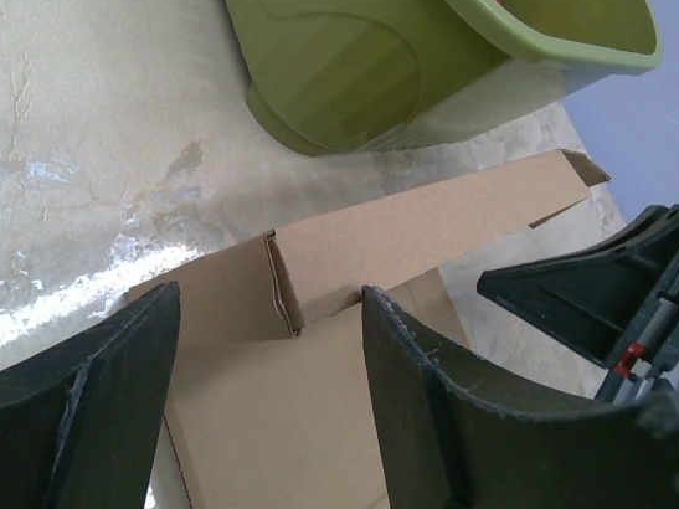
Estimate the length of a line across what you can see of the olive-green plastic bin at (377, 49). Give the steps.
Actual span ≈ 28.5 cm
Edge pixels: (237, 34), (656, 34)
Apparent span = 656 - 237 = 419 px
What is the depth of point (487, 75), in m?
0.235
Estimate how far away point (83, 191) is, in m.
0.248
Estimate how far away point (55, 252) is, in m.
0.231
